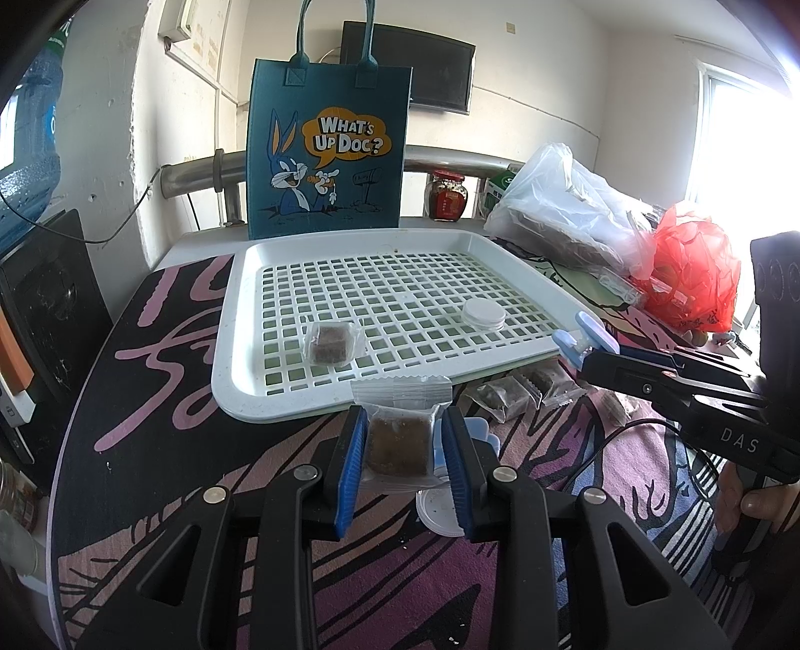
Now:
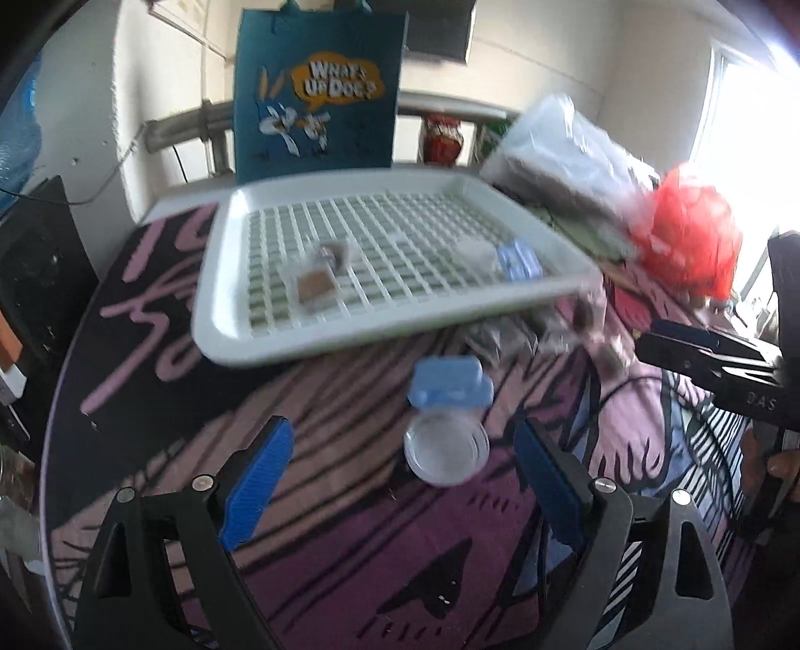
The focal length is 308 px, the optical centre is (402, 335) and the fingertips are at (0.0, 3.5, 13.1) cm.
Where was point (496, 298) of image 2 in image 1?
[502, 355]
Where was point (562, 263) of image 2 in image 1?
[565, 316]
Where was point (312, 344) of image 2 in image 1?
[325, 403]
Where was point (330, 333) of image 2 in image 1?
[342, 393]
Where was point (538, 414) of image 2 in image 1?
[543, 466]
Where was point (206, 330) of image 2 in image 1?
[222, 384]
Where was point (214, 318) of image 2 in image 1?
[231, 372]
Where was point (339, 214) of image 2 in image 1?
[349, 274]
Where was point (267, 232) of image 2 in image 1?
[280, 290]
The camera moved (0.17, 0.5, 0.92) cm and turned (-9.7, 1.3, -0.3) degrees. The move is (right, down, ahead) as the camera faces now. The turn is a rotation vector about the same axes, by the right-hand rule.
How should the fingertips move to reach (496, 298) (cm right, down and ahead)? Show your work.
Same point in image 1: (502, 355)
Lens distortion: small
Corrected for the turn = (502, 355) rotated by (9.7, -1.3, 0.3) degrees = (495, 303)
Shift in y = 303 - 298 = 5 px, too small to triangulate
Depth ≈ 17.7 cm
Right of the camera ≈ 5.6 cm
Down from the camera ≈ -2.2 cm
Offset = (right, down, depth) - fingertips = (5.6, -2.2, 17.7) - (0.0, 3.5, 13.1) = (5.6, -5.7, 4.6) cm
Between the fingers? no
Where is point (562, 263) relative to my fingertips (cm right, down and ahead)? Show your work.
Same point in image 1: (565, 316)
Lens distortion: too large to triangulate
Depth ≈ 26.7 cm
Right of the camera ≈ 15.7 cm
Down from the camera ≈ -7.1 cm
Offset = (right, down, depth) - fingertips = (15.7, -7.1, 26.7) - (0.0, 3.5, 13.1) = (15.7, -10.6, 13.6) cm
Between the fingers? no
